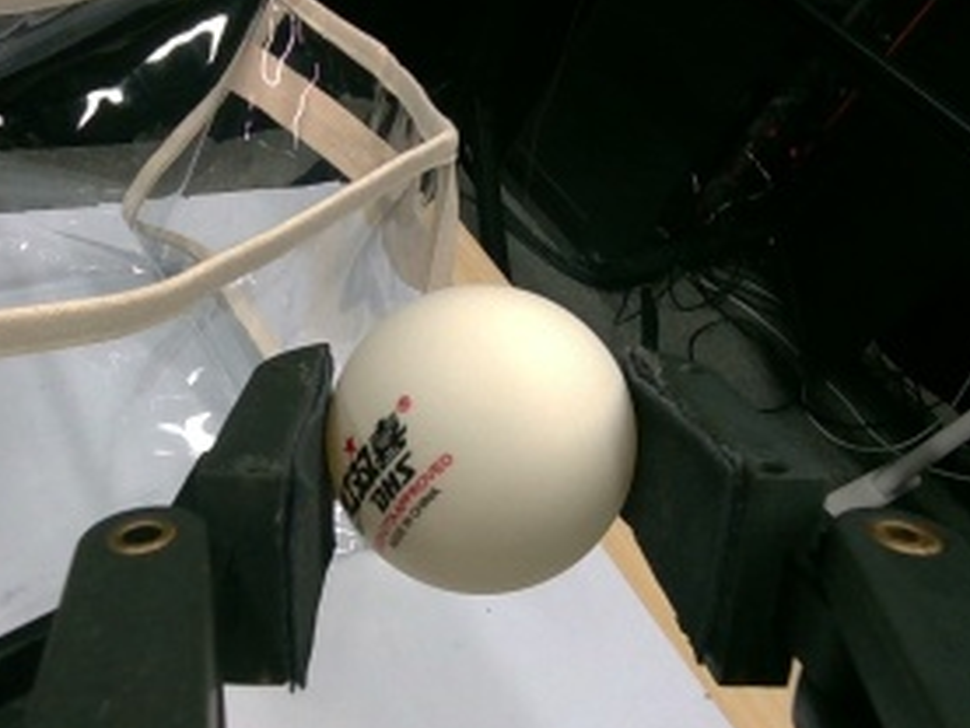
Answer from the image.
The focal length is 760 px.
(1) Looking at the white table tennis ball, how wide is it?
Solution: 3.7cm wide.
